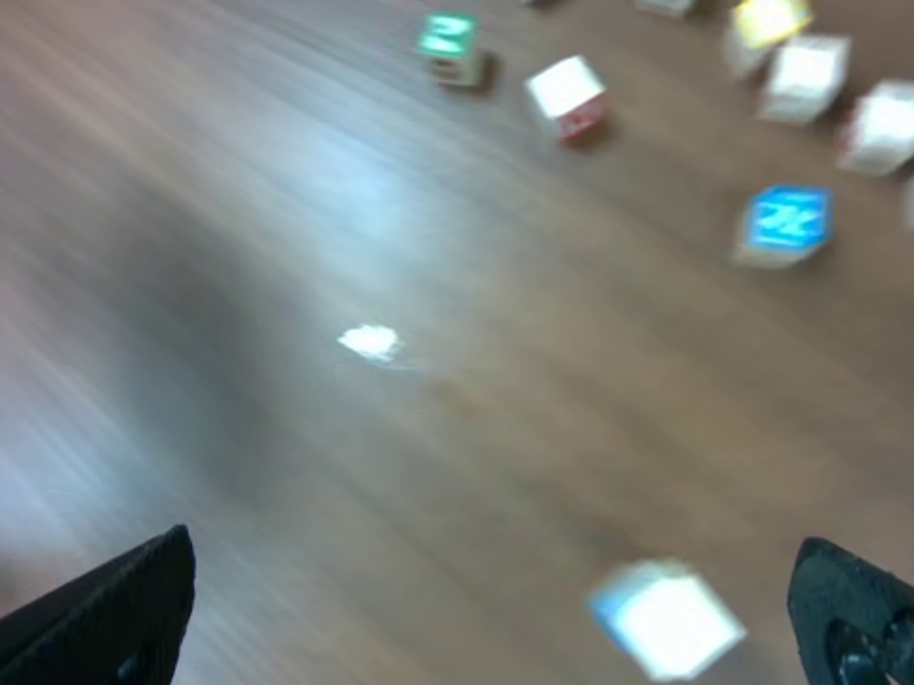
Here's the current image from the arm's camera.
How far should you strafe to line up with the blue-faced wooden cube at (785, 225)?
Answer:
right: 15.2 cm
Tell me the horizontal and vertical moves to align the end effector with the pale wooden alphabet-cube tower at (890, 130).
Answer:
right: 20.8 cm, up: 3.8 cm
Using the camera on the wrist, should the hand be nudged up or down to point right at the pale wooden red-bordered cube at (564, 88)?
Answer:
up
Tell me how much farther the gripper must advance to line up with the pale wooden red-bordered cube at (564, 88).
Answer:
31.8 cm
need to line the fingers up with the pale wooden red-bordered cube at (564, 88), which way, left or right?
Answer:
right
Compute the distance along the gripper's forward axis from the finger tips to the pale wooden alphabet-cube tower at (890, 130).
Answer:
27.1 cm
